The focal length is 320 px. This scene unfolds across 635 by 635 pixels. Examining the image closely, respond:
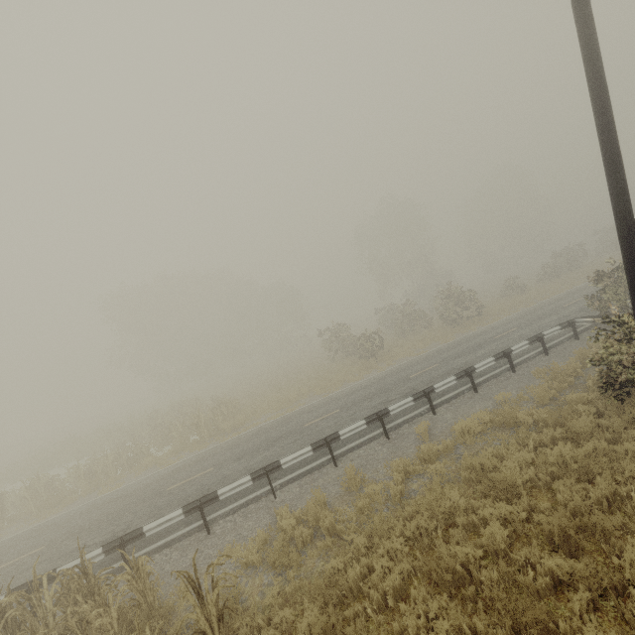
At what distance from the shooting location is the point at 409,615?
4.70 meters

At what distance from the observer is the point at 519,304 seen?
84.9 ft

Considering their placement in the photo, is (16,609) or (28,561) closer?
(16,609)

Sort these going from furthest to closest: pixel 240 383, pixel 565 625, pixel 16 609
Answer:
1. pixel 240 383
2. pixel 16 609
3. pixel 565 625

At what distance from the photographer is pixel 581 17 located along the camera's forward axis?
5.30m

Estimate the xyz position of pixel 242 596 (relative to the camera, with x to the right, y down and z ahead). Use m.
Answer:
(-1.49, 5.57, 6.33)

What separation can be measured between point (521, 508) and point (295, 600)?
452 centimetres

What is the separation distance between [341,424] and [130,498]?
899 cm

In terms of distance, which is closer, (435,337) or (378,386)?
(378,386)

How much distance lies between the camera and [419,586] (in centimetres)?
491

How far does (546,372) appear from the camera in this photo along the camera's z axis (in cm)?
1159

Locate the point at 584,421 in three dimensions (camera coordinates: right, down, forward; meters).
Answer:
(6.25, 2.42, 7.42)

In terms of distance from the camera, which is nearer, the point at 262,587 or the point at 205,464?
the point at 262,587

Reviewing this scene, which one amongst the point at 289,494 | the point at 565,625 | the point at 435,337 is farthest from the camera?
the point at 435,337

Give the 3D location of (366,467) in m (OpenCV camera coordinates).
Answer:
(1.46, 4.47, 9.45)

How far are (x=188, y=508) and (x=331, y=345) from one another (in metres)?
20.9

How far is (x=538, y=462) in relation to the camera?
708 centimetres

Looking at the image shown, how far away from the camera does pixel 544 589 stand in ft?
15.1

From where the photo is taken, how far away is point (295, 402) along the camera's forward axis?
20.2 meters

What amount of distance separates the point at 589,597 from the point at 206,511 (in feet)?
30.3

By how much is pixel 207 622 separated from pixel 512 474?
6348 millimetres

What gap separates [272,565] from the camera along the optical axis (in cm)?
668

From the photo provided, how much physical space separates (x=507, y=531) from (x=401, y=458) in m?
3.79
